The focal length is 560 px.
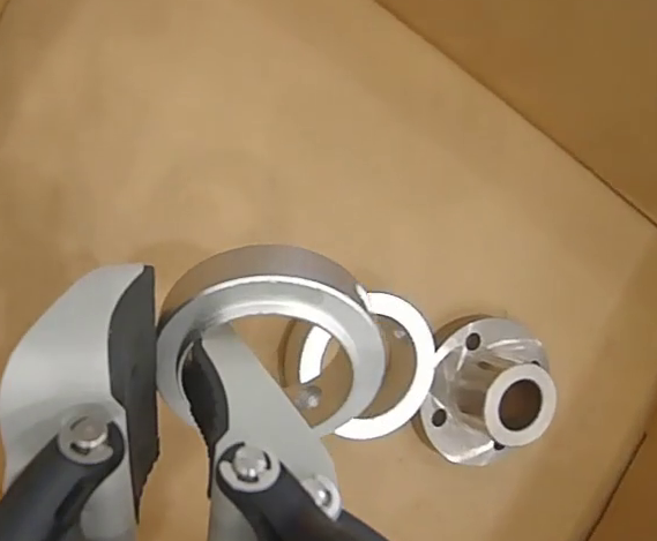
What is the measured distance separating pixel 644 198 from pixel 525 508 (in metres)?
0.129

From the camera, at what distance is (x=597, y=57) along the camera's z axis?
0.653ft

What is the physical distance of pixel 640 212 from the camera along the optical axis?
0.259 meters

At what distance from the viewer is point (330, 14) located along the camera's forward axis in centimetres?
19.5

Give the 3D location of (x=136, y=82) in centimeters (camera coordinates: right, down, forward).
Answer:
(-5.7, -5.9, 16.6)

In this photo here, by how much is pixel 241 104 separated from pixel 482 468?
0.538 ft

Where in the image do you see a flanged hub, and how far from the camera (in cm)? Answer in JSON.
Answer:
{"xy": [491, 402], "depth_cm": 20.0}

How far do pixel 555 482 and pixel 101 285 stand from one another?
21.2cm

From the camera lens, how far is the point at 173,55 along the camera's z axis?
17.1 cm

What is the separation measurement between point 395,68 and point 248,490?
0.540 feet

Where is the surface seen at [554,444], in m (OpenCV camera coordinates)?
(0.089, 0.070, 0.245)

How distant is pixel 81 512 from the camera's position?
0.252ft

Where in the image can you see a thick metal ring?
(310, 299)

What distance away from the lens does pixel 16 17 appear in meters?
0.149

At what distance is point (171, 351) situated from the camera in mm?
117

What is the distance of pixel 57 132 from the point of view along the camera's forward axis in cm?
15.5

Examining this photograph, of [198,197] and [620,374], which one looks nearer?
[198,197]

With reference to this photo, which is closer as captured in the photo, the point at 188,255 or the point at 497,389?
the point at 188,255

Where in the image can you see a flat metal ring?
(388,402)

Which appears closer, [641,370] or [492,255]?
[492,255]
